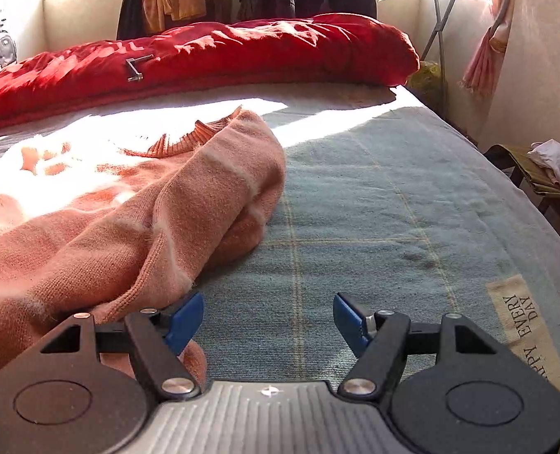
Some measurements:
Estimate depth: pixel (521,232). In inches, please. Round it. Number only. 14
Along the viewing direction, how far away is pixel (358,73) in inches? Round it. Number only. 29
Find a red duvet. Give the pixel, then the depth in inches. (197,54), 25 inches
